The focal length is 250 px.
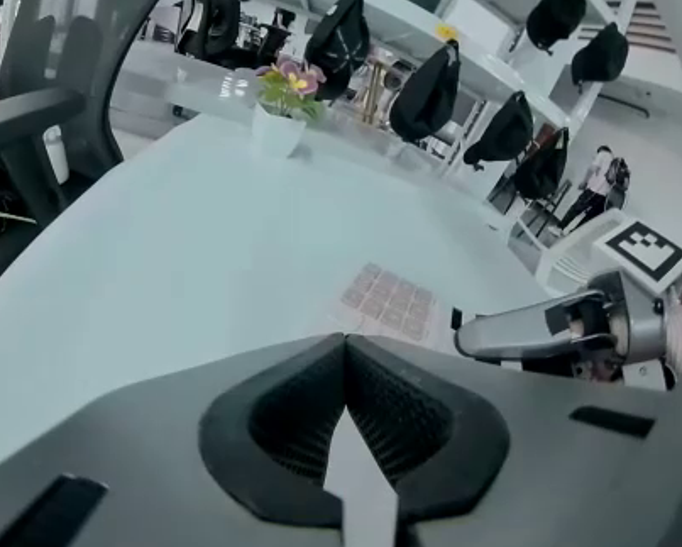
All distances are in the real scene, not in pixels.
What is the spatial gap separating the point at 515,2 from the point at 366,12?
0.801m

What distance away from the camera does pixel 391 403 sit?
89mm

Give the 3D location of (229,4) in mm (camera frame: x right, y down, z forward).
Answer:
(-590, -1339, 784)

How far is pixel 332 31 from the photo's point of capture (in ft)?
1.234

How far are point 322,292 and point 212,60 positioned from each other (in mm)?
1504

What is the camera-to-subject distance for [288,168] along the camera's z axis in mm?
352

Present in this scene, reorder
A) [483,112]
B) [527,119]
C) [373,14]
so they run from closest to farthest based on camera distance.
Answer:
[373,14], [527,119], [483,112]

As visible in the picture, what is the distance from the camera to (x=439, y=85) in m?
0.462

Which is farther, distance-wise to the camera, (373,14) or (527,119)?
(527,119)

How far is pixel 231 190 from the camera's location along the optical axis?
259 millimetres

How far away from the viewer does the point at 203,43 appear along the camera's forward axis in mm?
888

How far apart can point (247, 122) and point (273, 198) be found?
435 mm

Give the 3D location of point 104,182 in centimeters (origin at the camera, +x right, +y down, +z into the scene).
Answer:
(-23.2, -7.6, 18.4)

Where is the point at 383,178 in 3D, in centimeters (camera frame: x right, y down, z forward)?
(8.6, -18.6, 47.9)

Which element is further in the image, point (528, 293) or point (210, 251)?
point (528, 293)

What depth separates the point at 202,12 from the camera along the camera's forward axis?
0.773m

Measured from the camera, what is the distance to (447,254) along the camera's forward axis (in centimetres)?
35.2

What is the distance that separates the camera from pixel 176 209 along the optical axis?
0.206 meters

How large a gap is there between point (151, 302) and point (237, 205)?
0.136 metres

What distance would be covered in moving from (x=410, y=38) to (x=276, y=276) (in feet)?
2.645

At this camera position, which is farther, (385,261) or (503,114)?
(503,114)

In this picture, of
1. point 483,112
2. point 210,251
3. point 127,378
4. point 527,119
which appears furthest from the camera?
point 483,112
